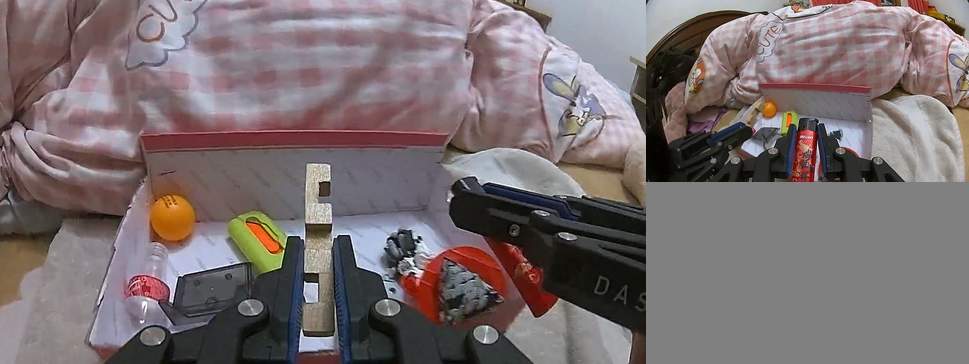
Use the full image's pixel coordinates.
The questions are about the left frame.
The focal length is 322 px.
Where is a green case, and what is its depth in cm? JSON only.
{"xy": [256, 235], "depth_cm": 25.2}
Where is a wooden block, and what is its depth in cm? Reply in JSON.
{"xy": [318, 224], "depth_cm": 12.6}
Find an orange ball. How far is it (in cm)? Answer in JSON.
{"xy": [172, 217], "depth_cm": 24.0}
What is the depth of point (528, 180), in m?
0.358
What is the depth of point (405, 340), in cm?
6.6
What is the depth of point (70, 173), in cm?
21.5
